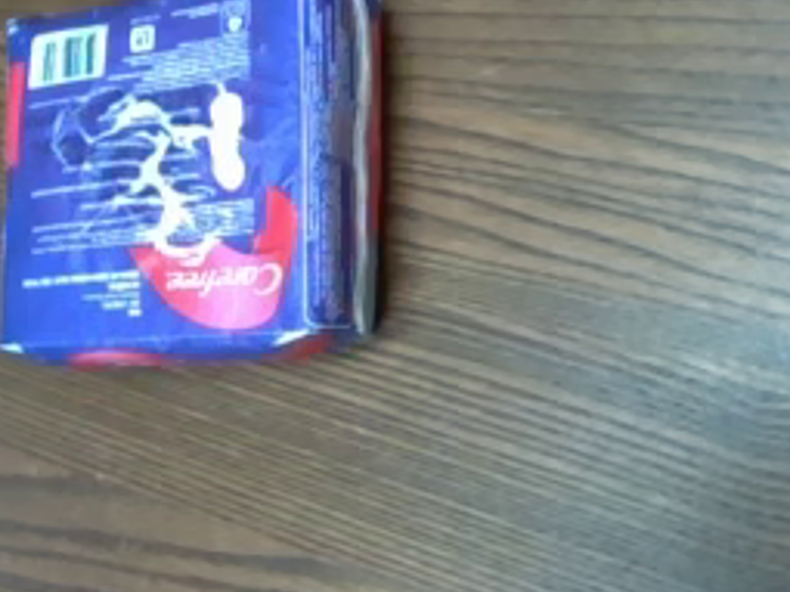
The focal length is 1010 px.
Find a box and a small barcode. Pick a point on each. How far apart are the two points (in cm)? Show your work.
Box: pixel (193, 110), depth ≈ 31.3 cm
Small barcode: pixel (69, 51), depth ≈ 33.6 cm
Offset across the image ≈ 5.3 cm
Depth offset = 33.6 - 31.3 = 2.3 cm
Straight-line distance = √(offset across the image² + depth offset²) = √(5.3² + 2.3²) = 5.8 cm
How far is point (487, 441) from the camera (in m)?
0.33
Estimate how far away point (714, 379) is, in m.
0.30
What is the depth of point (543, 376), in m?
0.32
